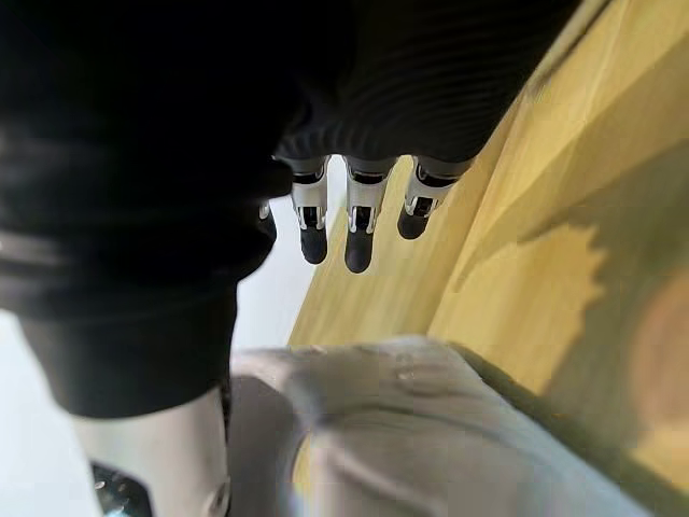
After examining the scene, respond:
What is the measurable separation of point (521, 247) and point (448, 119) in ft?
0.226

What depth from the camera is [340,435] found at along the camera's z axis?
0.086m

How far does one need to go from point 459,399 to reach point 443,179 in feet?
0.219

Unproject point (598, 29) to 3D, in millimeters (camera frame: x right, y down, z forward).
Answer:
(91, -82, 110)

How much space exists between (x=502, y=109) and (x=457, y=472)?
7.9cm

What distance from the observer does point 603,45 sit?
104mm

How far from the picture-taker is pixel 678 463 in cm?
4.7

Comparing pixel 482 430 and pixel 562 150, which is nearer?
pixel 482 430

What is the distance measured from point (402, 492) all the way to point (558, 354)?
5.0 centimetres

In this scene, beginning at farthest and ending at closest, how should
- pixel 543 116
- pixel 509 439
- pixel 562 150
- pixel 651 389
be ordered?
pixel 543 116 → pixel 562 150 → pixel 509 439 → pixel 651 389

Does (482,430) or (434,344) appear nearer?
(482,430)

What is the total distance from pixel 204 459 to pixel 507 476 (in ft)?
0.218

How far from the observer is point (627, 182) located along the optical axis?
0.248ft

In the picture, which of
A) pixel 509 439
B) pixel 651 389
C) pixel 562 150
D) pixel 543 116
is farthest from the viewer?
pixel 543 116

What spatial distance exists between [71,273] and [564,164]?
0.420 ft

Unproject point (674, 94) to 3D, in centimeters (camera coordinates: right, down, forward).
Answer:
(7.5, -3.9, 7.0)

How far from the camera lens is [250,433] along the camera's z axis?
129 mm

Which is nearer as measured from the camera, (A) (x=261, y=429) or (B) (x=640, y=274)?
(B) (x=640, y=274)

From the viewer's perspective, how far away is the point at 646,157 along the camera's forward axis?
7.3 centimetres

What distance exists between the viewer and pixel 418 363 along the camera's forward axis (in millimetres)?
108

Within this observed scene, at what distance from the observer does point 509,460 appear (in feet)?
0.251

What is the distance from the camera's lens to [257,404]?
0.130m

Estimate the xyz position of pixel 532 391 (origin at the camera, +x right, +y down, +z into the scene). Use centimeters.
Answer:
(5.1, 3.1, 8.3)
